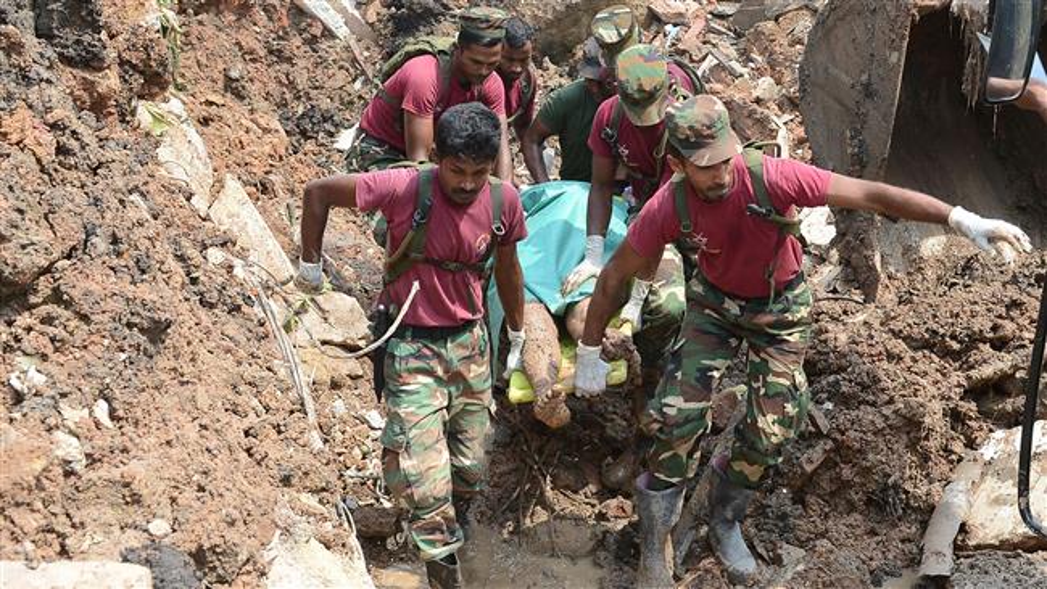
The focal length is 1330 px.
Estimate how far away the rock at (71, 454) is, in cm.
408.2
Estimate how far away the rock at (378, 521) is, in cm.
566.0
